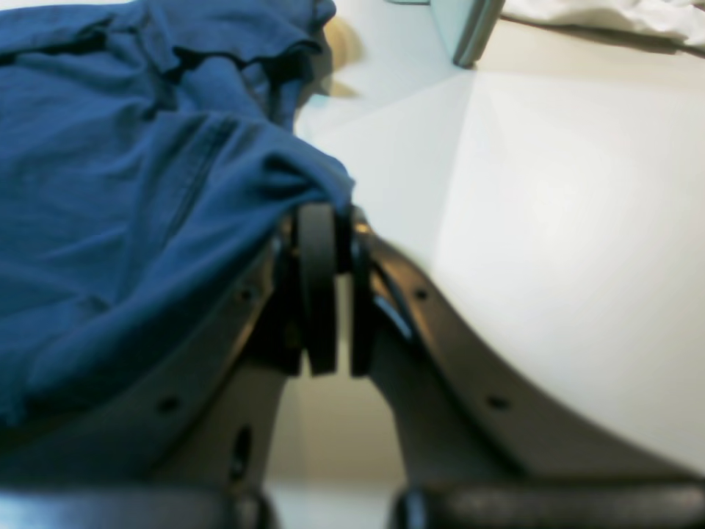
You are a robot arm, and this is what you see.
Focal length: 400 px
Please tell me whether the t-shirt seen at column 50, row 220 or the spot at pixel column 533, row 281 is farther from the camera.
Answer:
the spot at pixel column 533, row 281
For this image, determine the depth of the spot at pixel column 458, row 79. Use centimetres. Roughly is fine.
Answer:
around 39 cm
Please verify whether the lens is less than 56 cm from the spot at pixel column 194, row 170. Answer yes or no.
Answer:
yes
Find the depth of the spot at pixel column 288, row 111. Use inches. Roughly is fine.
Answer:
around 12 in
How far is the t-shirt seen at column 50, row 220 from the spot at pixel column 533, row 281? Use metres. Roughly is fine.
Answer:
around 0.31 m
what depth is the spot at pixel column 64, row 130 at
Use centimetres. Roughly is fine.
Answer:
around 26 cm
